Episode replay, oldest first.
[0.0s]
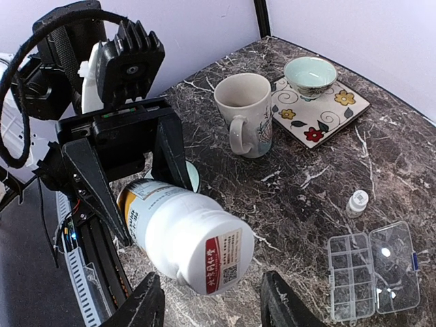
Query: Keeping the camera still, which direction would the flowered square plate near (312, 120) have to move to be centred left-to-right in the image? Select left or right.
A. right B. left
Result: B. left
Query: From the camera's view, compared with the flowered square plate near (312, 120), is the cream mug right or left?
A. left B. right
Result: A. left
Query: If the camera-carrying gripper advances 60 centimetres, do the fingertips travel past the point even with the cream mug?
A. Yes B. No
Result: A. Yes
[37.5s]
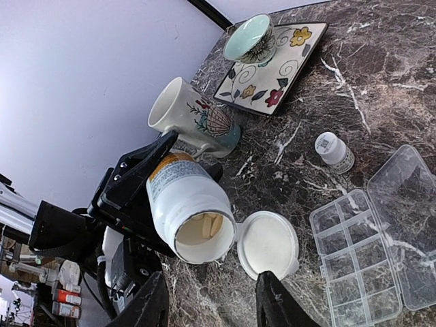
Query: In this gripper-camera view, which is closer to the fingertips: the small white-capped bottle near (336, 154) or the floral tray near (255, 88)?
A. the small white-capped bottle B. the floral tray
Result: A. the small white-capped bottle
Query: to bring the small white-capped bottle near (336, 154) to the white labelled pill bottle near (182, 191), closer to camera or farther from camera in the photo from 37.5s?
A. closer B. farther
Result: A. closer
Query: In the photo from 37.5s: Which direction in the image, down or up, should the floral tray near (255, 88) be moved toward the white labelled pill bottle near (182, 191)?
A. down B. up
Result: A. down
